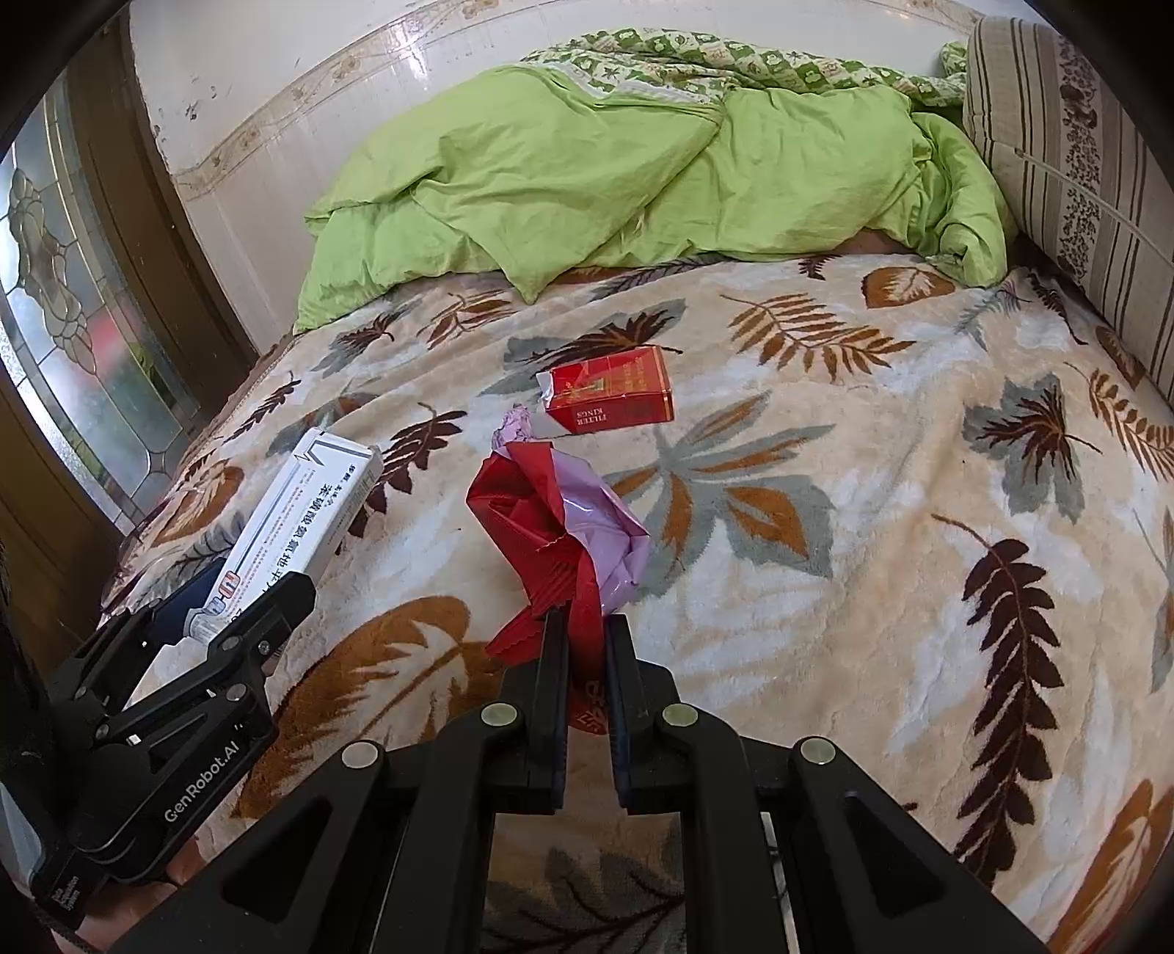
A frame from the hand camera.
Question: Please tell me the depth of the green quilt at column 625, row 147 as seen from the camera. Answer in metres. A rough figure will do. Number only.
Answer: 0.40

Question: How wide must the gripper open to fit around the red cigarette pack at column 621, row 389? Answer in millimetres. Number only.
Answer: 76

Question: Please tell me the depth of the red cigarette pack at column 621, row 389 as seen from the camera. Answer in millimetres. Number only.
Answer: 264

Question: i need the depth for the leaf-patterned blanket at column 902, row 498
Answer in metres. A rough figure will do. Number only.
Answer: 0.18

